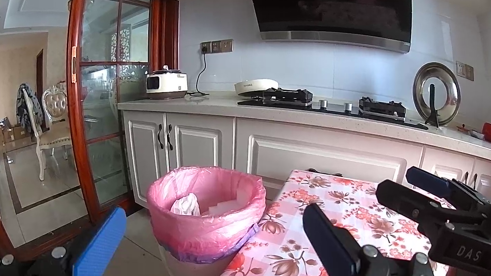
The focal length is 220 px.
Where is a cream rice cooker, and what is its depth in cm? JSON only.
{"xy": [167, 87], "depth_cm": 127.0}
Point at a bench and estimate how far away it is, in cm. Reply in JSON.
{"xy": [303, 266], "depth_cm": 30.7}
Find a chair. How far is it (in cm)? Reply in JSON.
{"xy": [55, 130], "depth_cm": 218.9}
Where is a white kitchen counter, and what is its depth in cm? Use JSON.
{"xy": [216, 104], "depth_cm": 87.2}
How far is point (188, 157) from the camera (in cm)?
101.9
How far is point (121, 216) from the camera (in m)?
0.11
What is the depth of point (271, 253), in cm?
34.8
